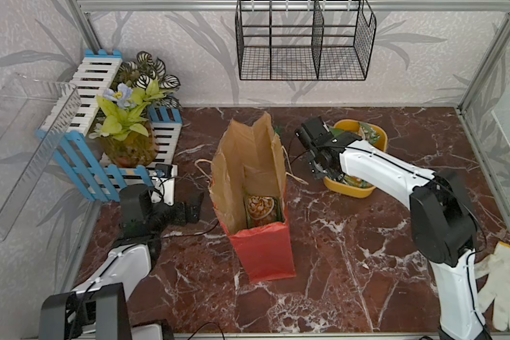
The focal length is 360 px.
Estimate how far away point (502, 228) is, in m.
0.953
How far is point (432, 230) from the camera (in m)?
0.536
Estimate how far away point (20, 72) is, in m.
0.780
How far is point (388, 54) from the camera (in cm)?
112.5
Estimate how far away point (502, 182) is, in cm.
108.5
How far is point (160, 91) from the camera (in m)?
0.919
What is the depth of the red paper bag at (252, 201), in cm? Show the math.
Actual span ~ 37.5 cm
Edges: (245, 121), (260, 281)
Span in pixels = sqrt((260 - 245)**2 + (281 - 121)**2) = 161 px
Distance = focal length * actual span / span in pixels = 360 * 37.5 / 161 = 83.9 cm
